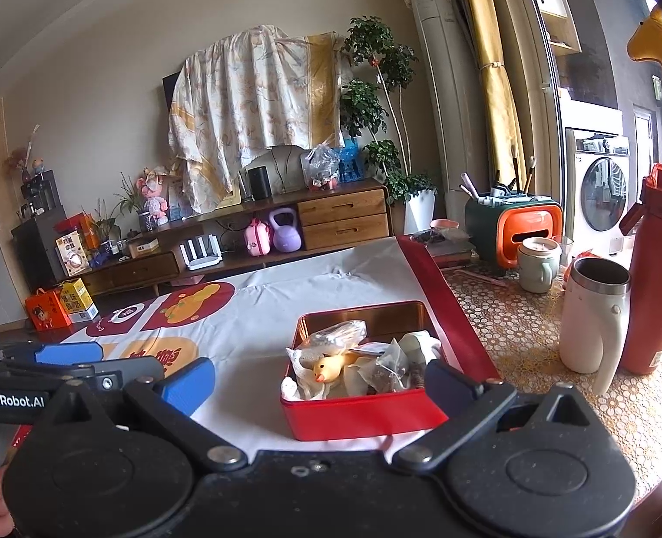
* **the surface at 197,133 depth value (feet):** 6
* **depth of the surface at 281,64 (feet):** 5
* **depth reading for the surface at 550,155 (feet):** 4
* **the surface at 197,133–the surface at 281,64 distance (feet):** 2
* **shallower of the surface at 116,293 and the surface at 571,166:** surface at 571,166
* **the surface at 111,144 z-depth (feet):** 6
